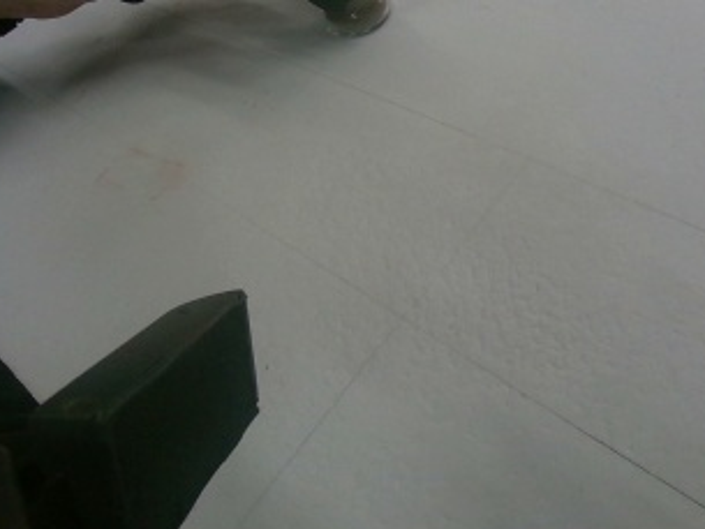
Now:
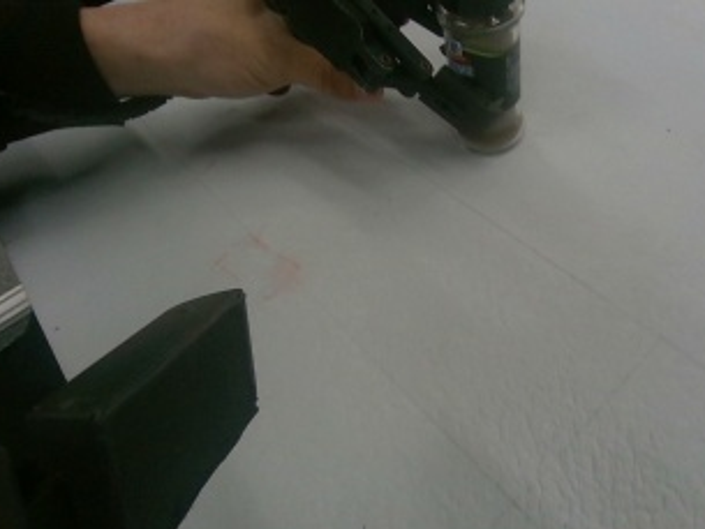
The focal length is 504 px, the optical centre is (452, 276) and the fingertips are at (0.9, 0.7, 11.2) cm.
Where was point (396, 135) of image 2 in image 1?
[267, 32]
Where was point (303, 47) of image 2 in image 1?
out of view
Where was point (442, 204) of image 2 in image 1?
[319, 86]
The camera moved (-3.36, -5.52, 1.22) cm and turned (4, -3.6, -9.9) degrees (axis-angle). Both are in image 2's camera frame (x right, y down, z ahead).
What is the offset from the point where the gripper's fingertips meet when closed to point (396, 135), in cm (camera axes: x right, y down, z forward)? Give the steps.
Same point in image 1: (267, 32)
Lens distortion: small
Without the rotation = (267, 32) rotated by (-4, 3.6, 9.9) degrees = (346, 54)
Parallax in y = 54 - 135 = -81 px
Pixels from centre = 54 - 276 = -222 px
Depth = (focal length * move down - pixels from centre * move ahead) / parallax = (504 * (-5.52) - (-222) * 1.22) / (-81) = (-2782.08 - (-270.84)) / (-81) = -2511.24 / (-81) = 31.0 cm
Right of the camera = (x - centre x) * depth / focal length = (396 - 452) * 31.0 / 504 = -3.4 cm
Down from the camera = (y - centre y) * depth / focal length = (135 - 276) * 31.0 / 504 = -8.7 cm
From the fingertips = (right, down, depth) - fingertips = (-3.4, -8.7, 31.0) - (0.9, 0.7, 11.2) = (-4.3, -9.4, 19.8) cm
If I closed now, would that point be between the fingertips? no
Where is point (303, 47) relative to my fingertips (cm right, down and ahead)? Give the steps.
Same point in image 1: out of view, so can't triangulate
Estimated depth: about 25.1 cm
Right of the camera = (x - centre x) * depth / focal length = (303 - 452) * 25.1 / 504 = -7.4 cm
Down from the camera = (y - centre y) * depth / focal length = (47 - 276) * 25.1 / 504 = -11.4 cm
From the fingertips = (right, down, depth) - fingertips = (-7.4, -11.4, 25.1) - (0.9, 0.7, 11.2) = (-8.3, -12.1, 13.9) cm
If I closed now, would that point be between the fingertips? no
